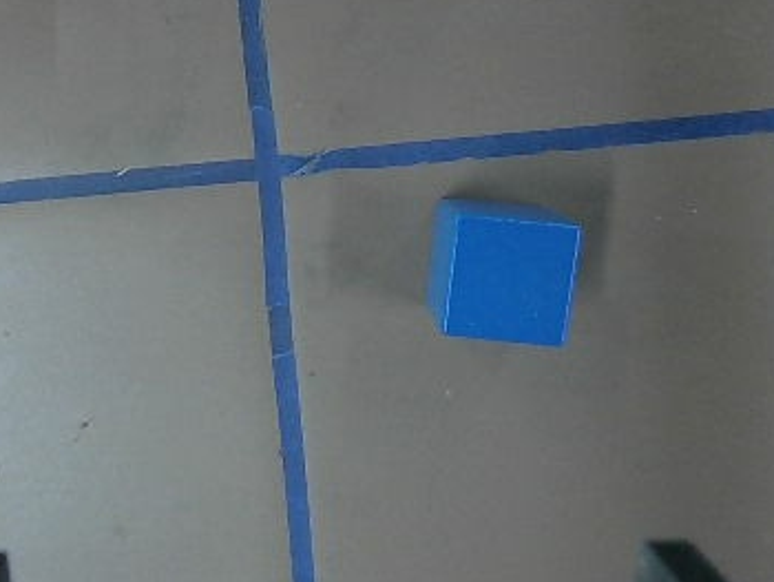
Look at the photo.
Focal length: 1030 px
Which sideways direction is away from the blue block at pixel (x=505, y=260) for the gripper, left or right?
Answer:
left
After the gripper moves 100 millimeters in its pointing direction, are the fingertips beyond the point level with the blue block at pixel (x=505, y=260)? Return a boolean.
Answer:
False
